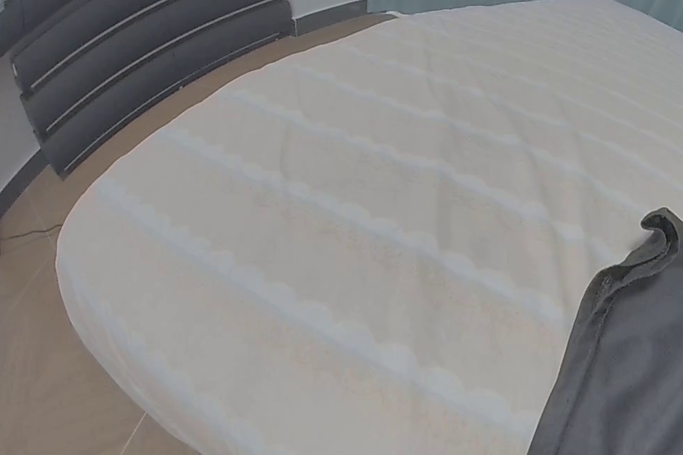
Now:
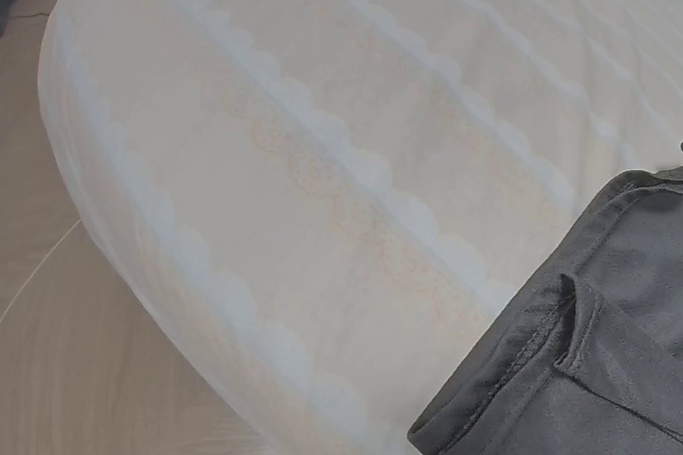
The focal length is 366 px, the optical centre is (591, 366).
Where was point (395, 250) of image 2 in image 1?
[438, 417]
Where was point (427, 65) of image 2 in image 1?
[407, 244]
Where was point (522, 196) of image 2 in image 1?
[520, 332]
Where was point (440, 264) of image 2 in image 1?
[475, 416]
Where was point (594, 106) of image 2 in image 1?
[555, 215]
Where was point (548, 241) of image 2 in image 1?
[553, 362]
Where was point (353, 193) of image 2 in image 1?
[391, 383]
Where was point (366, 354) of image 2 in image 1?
out of view
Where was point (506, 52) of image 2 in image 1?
[465, 200]
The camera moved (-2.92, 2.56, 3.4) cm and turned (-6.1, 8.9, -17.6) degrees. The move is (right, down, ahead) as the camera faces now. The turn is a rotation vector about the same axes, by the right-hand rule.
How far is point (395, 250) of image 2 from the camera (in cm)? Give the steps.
Match in image 1: (438, 417)
Lens distortion: too large to triangulate
Depth: about 13.4 cm
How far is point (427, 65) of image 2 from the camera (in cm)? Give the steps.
Match in image 1: (407, 244)
Lens distortion: too large to triangulate
Depth: about 15.3 cm
